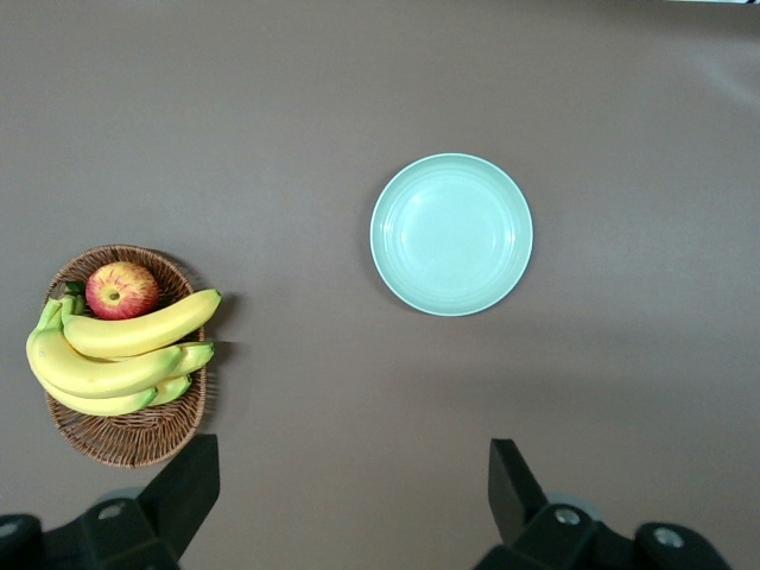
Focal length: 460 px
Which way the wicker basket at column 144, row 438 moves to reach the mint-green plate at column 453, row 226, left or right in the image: right.
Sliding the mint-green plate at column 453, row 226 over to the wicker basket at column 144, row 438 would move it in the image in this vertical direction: down.
